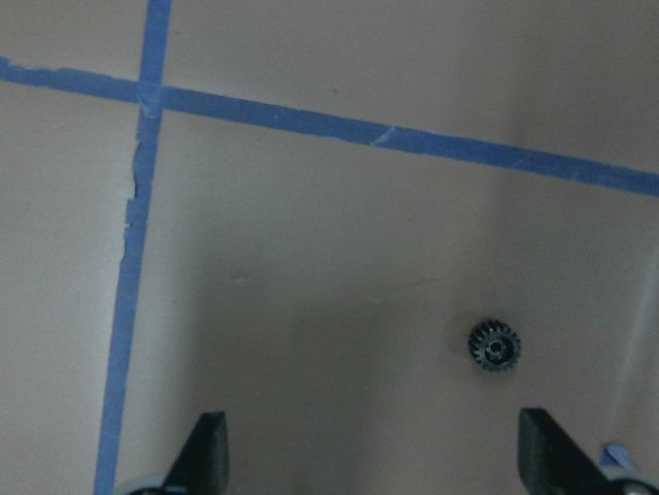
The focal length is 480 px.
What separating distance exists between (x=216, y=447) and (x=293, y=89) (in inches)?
5.74

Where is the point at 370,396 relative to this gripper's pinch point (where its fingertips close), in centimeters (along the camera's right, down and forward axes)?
(0.6, 1.3, 6.8)

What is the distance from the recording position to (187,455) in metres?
0.120

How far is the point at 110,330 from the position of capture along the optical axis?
22.4cm

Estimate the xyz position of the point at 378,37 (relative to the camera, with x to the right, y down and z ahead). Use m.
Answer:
(0.020, -0.090, 0.204)

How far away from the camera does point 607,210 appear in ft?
0.702

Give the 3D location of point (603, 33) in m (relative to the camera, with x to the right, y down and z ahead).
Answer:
(0.116, -0.092, 0.203)

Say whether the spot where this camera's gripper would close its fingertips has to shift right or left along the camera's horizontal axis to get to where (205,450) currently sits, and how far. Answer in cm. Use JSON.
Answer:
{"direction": "left", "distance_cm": 4.5}

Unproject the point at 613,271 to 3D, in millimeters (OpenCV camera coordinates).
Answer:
(128, 10, 218)

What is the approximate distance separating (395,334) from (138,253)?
125 millimetres

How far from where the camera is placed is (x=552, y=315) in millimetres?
221

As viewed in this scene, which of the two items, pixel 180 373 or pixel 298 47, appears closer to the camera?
pixel 298 47

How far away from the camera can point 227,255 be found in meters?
0.218

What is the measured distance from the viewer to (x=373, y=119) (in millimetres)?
209

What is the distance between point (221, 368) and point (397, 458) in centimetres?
9.6

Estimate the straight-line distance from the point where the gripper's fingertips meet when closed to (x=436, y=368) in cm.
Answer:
7.5

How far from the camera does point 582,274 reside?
0.717 ft

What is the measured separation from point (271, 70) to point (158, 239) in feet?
0.298

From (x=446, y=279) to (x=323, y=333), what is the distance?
62 millimetres

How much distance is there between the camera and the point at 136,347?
0.739ft

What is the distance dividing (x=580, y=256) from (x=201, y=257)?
17.3cm

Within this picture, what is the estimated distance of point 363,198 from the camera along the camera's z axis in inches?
8.43

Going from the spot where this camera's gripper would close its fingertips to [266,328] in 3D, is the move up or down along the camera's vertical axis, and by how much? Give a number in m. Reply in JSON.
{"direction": "up", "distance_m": 0.021}
